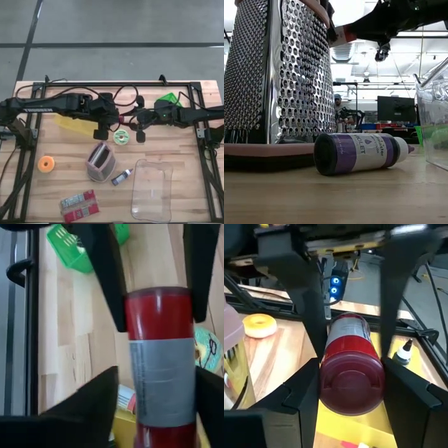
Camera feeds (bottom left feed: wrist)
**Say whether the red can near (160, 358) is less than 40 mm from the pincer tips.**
yes

